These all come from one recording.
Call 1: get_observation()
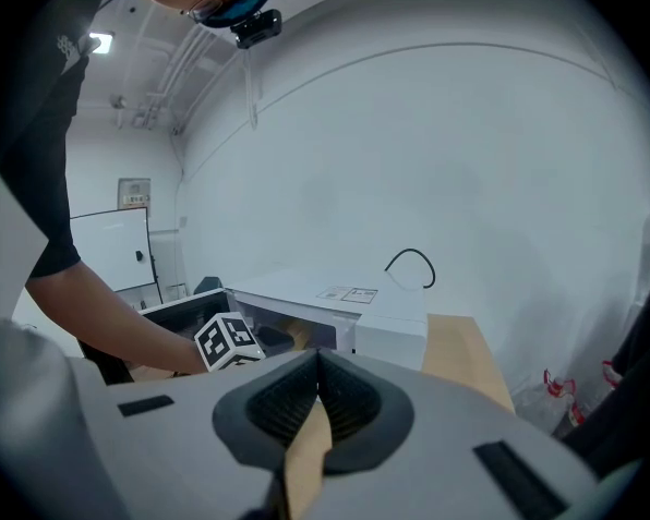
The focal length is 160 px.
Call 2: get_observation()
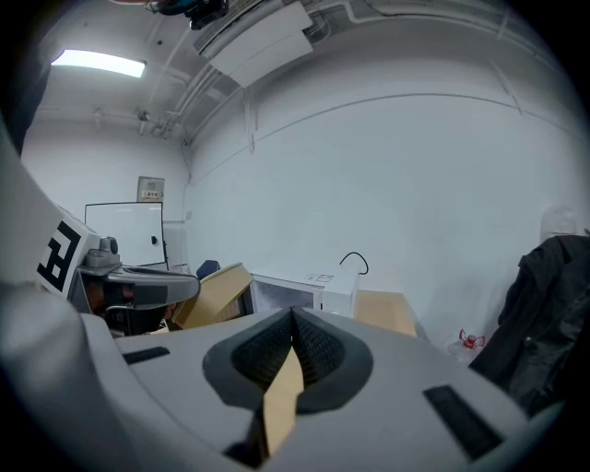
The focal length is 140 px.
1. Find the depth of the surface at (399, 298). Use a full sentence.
The surface at (399, 298) sits 0.651 m from the camera.
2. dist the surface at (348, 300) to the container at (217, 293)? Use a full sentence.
The 3D distance between the surface at (348, 300) and the container at (217, 293) comes to 0.311 m.
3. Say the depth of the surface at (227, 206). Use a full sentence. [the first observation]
The surface at (227, 206) has a depth from the camera of 1.209 m.
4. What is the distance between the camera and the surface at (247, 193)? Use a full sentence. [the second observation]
The z-distance from the camera to the surface at (247, 193) is 1.292 m.
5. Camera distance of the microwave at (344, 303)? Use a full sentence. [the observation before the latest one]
The distance between the camera and the microwave at (344, 303) comes out to 0.246 m.
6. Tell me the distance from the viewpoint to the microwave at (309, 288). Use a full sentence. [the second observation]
From the lens, the microwave at (309, 288) is about 0.427 m away.
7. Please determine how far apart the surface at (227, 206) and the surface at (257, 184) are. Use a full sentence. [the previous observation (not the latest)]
The distance from the surface at (227, 206) to the surface at (257, 184) is 0.411 m.
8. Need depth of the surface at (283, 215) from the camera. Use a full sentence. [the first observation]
The z-distance from the camera to the surface at (283, 215) is 0.940 m.
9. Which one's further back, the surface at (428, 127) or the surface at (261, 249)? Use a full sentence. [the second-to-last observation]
Of the surface at (428, 127) and the surface at (261, 249), the more remote from the camera is the surface at (261, 249).
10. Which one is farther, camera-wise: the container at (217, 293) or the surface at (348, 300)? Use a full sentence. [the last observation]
Looking at the container at (217, 293) and the surface at (348, 300), the one further back is the surface at (348, 300).
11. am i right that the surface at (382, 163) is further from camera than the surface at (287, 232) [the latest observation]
no
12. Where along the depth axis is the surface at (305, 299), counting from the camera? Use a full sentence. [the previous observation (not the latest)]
The range from the camera to the surface at (305, 299) is 0.274 m.
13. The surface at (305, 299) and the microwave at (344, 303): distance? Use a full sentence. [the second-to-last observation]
As the crow flies, the surface at (305, 299) to the microwave at (344, 303) is 0.067 m.
